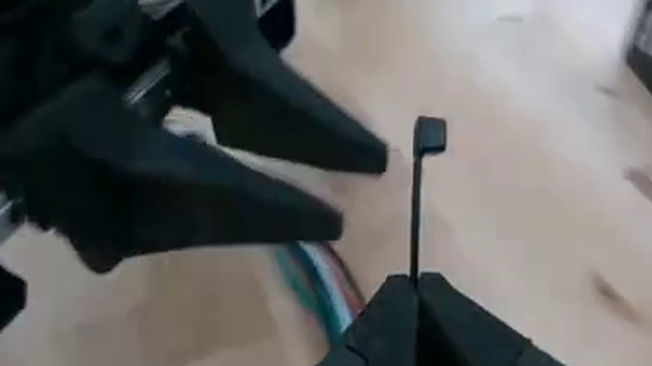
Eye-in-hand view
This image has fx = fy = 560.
Operator: In this picture, how far from the camera is the surface at (582,229)? No need to be exact.
Robot: about 24 centimeters
Operator: distance camera the surface at (74,145)
No need to be exact.
Robot: about 15 centimeters
Operator: For the surface at (577,86) and the surface at (370,205), whose distance to the camera is larger?
Robot: the surface at (577,86)
Operator: Identify whichever of the surface at (121,243) and the surface at (520,128) lies farther from the camera.
Robot: the surface at (520,128)
Operator: I want to know how far the surface at (635,155) is from the camera. No need to be exact.
Robot: about 27 centimeters
Operator: how far is it the surface at (520,128) to the surface at (74,145)
No need to be exact.
Robot: about 22 centimeters
